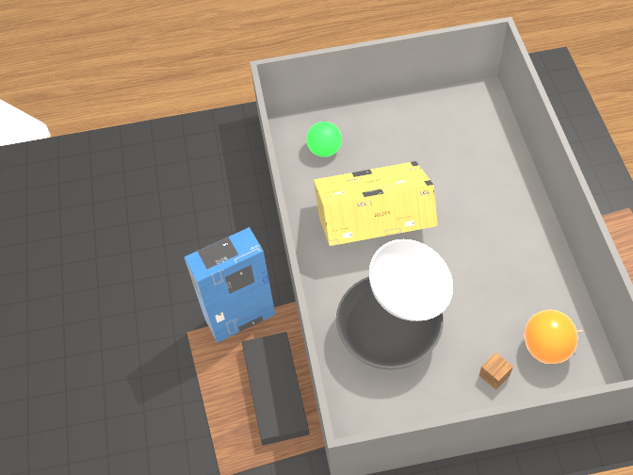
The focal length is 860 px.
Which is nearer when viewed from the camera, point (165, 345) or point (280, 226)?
point (165, 345)

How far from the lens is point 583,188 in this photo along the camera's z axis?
1.120m

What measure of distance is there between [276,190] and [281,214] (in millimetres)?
39

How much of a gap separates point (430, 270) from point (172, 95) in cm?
168.9

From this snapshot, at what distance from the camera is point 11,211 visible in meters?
1.294

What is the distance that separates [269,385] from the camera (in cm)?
109.6

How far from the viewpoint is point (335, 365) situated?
112.9 centimetres

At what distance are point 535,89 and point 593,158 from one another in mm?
156

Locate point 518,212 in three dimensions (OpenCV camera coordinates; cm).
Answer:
(29.2, -3.6, 124.5)

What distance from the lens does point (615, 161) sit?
1290 millimetres

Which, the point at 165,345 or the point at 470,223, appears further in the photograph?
the point at 470,223

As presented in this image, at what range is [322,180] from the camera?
1.223m

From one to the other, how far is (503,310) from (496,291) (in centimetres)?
3.0

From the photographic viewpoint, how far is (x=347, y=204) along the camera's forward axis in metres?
1.144

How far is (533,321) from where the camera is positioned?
1087 millimetres

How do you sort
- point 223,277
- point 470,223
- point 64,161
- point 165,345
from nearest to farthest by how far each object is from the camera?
point 223,277
point 165,345
point 470,223
point 64,161

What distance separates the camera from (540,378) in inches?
43.50

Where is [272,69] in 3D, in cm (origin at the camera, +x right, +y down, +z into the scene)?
(-6.5, -25.0, 128.3)

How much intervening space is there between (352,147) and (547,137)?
0.959 ft

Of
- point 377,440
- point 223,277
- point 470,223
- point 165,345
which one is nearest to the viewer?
point 377,440

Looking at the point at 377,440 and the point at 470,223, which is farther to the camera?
the point at 470,223

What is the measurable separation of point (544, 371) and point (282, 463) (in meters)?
0.356

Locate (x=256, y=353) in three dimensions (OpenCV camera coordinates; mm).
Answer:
(-78, 151, 1121)
